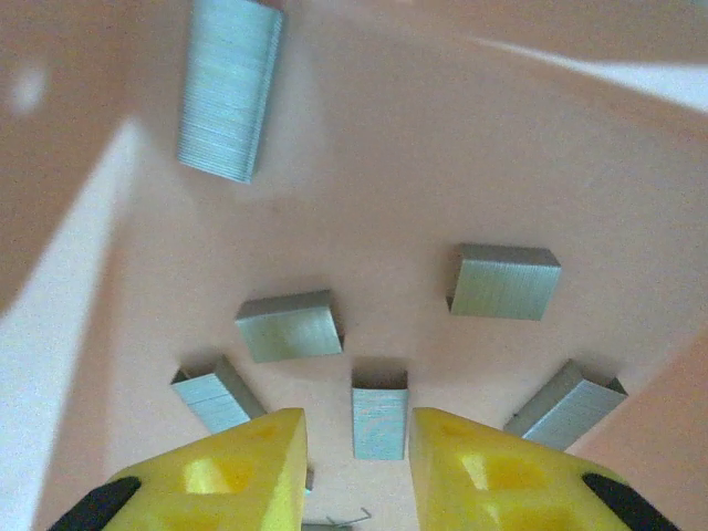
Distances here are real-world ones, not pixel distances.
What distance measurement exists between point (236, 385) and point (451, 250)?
0.058 meters

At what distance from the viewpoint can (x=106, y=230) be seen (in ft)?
0.268

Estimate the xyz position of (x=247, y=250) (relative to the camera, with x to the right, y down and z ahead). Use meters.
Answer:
(-0.020, -0.003, 0.083)

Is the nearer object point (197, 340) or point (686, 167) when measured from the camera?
point (686, 167)

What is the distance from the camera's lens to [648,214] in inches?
2.98

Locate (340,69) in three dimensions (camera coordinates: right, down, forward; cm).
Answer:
(-0.1, -3.0, 6.6)

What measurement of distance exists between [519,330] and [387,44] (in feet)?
0.201

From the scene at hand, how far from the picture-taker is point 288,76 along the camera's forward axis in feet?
0.219

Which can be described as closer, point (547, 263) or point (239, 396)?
point (547, 263)

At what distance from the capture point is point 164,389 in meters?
0.106

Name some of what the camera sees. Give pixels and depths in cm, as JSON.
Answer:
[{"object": "smooth pink tray", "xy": [443, 144], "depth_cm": 7.1}]

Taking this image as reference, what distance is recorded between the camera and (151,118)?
7.1 cm

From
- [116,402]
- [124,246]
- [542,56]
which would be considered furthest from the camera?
[116,402]

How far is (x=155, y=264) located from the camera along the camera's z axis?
86 mm

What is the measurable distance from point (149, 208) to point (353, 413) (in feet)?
0.206

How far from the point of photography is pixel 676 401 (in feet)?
0.294

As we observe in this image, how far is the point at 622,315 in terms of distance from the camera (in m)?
0.088

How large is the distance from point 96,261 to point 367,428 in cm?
7.0
